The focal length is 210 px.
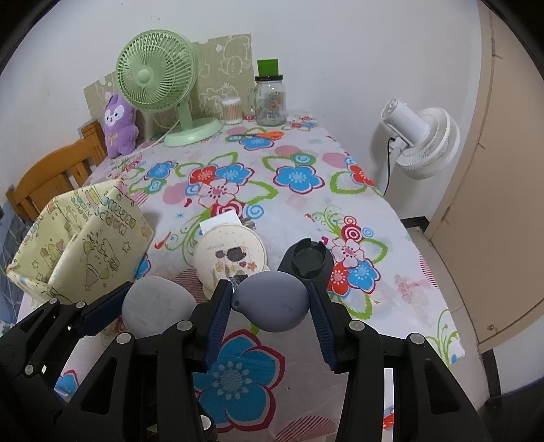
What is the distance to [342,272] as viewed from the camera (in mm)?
208

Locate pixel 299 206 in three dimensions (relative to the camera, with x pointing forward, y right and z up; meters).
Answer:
(0.281, 0.039, 0.036)

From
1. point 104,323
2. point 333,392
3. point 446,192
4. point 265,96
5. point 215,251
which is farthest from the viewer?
point 446,192

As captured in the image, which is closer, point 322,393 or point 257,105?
point 322,393

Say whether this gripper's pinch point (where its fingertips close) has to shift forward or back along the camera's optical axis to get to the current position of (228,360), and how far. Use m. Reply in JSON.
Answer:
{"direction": "forward", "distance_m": 0.025}

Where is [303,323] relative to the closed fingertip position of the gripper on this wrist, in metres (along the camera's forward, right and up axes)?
(0.047, 0.029, -0.045)

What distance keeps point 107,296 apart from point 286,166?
32.4cm

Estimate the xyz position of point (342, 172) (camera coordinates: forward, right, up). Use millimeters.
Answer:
(335, 124, 103)

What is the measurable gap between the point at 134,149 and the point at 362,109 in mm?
779

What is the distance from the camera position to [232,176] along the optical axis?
341mm

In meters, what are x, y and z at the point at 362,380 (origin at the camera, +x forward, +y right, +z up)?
(0.048, 0.029, -0.045)

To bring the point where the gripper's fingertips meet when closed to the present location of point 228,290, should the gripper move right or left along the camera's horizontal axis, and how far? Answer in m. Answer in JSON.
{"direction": "left", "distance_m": 0.025}

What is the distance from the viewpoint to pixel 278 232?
9.87 inches

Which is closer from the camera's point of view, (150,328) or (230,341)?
(150,328)

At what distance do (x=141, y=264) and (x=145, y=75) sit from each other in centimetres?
38.6

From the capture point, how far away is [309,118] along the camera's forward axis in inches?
21.30

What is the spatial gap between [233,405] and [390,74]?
2.985 feet

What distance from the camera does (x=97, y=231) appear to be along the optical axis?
152 mm

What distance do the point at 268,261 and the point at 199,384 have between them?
144 mm

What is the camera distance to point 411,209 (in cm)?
102.3

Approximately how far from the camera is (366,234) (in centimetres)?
24.0

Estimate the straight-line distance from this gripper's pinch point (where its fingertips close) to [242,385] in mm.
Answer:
93

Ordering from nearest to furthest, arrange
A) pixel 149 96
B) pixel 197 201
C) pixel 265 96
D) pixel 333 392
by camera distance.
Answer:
pixel 333 392
pixel 197 201
pixel 149 96
pixel 265 96

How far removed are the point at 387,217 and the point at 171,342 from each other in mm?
286

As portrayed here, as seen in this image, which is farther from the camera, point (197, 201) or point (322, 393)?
point (197, 201)

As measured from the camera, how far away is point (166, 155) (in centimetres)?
44.1

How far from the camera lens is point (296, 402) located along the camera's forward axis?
0.127 metres
